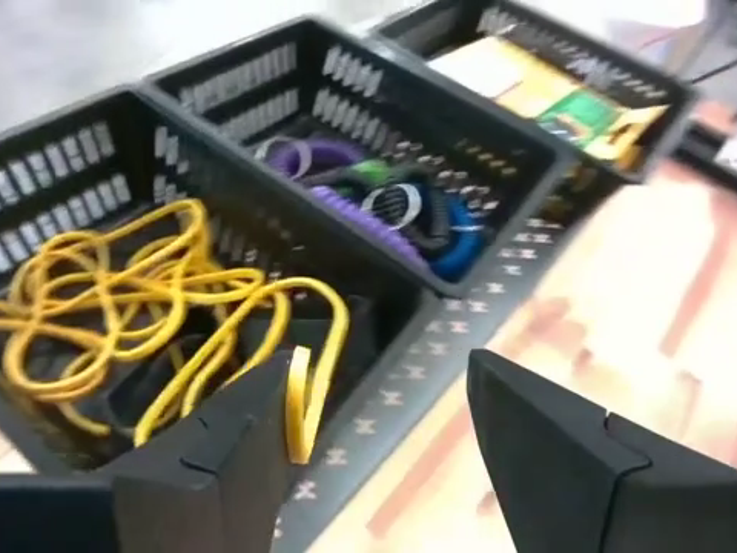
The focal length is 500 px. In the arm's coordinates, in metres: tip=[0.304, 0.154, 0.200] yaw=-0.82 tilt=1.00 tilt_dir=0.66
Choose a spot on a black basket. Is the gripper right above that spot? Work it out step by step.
Black basket: at (294, 83)
Going straight down, the gripper lands at: (339, 473)
Offset right in the image: about -0.027 m
Offset up in the image: about 0.199 m
Image right, in the arm's axes = (cos(yaw), sin(yaw)) = (cos(-0.82), sin(-0.82)) = (0.682, -0.731)
Image up, in the arm's axes = (-sin(yaw), cos(yaw)) = (0.731, 0.682)
Move = offset right * image right + offset up * image up = -0.027 * (0.682, -0.731) + 0.199 * (0.731, 0.682) = (0.127, 0.155) m
Goal = tip + move = (0.304, 0.154) + (0.127, 0.155) = (0.431, 0.309) m
Distance to move = sqrt(0.127^2 + 0.155^2) = 0.200 m
Lined up (within 0.02 m)? 0.200 >= 0.02, so no
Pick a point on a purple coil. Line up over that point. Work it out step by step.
Purple coil: at (386, 235)
Going straight down, the gripper lands at: (339, 473)
Offset right in the image: about 0.010 m
Offset up in the image: about 0.068 m
Image right, in the arm's axes = (cos(yaw), sin(yaw)) = (cos(-0.82), sin(-0.82)) = (0.682, -0.731)
Image up, in the arm's axes = (-sin(yaw), cos(yaw)) = (0.731, 0.682)
Move = offset right * image right + offset up * image up = 0.010 * (0.682, -0.731) + 0.068 * (0.731, 0.682) = (0.057, 0.039) m
Goal = tip + move = (0.304, 0.154) + (0.057, 0.039) = (0.361, 0.193) m
Distance to move = sqrt(0.057^2 + 0.039^2) = 0.069 m
Lined up before moving (within 0.02 m)? 0.069 >= 0.02, so no
